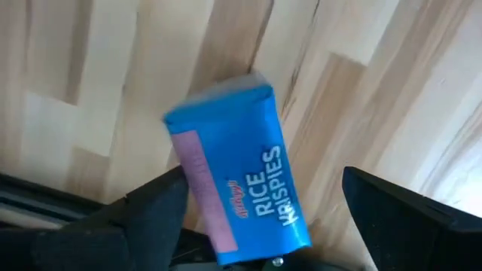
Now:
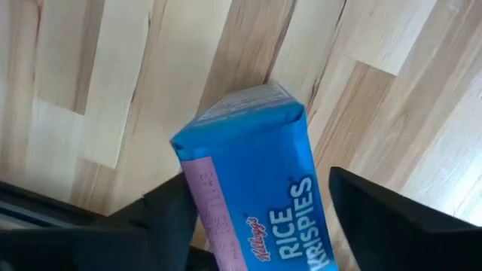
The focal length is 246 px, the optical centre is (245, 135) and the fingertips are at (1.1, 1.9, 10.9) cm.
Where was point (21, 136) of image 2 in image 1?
[14, 127]
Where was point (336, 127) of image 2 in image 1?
[314, 113]
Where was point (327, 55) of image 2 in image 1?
[304, 47]
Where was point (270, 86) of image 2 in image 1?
[253, 74]
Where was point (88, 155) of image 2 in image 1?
[81, 144]
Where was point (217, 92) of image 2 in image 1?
[204, 80]
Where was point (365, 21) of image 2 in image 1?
[338, 17]
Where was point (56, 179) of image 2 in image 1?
[50, 168]
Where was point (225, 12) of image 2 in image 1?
[210, 6]
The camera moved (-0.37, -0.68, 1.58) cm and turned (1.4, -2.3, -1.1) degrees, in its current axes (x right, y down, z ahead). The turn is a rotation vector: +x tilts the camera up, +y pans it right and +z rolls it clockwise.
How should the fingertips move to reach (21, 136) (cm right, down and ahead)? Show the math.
Same point in image 1: (14, 127)
Lens distortion: small
Without the rotation = (14, 127) rotated by (-1.4, 2.3, 1.1) degrees = (32, 129)
Shift in x = 32 - 21 = 11 px
Pixels from centre = 32 - 245 = -213 px
Depth = (focal length * move right - pixels from centre * move ahead) / shift = (246 * (-0.37) - (-213) * 1.58) / 11 = (-91.02 - (-336.54)) / 11 = 245.52 / 11 = 22.3 cm
Right of the camera ~ -20.7 cm
Down from the camera ~ 0.1 cm
From the fingertips = (right, down, depth) - fingertips = (-20.7, 0.1, 22.3) - (1.1, 1.9, 10.9) = (-21.8, -1.8, 11.4) cm
Is that point where the fingertips would close? no
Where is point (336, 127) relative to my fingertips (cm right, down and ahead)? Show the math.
Same point in image 1: (314, 113)
Lens distortion: small
Without the rotation = (314, 113) rotated by (-1.4, 2.3, 1.1) degrees = (325, 120)
Shift in x = 325 - 336 = -11 px
Pixels from centre = 325 - 245 = 80 px
Depth = (focal length * move right - pixels from centre * move ahead) / shift = (246 * (-0.37) - 80 * 1.58) / (-11) = (-91.02 - 126.4) / (-11) = -217.42 / (-11) = 19.8 cm
Right of the camera = (x - centre x) * depth / focal length = (336 - 245) * 19.8 / 246 = 7.3 cm
Down from the camera = (y - centre y) * depth / focal length = (127 - 135) * 19.8 / 246 = -0.6 cm
From the fingertips = (right, down, depth) - fingertips = (7.3, -0.6, 19.8) - (1.1, 1.9, 10.9) = (6.2, -2.5, 8.9) cm
Is that point where the fingertips would close? no
